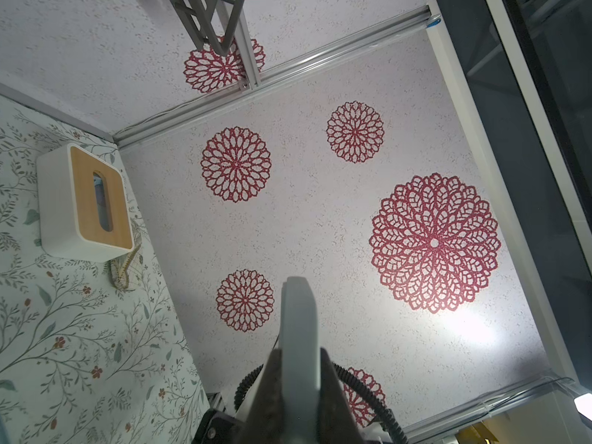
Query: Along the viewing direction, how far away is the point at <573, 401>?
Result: Around 652 millimeters.
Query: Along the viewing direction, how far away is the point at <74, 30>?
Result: Around 414 millimeters.
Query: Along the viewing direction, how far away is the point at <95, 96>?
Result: Around 562 millimeters.
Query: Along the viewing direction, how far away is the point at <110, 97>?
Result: Around 582 millimeters.
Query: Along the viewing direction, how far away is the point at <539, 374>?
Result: Around 730 millimeters.
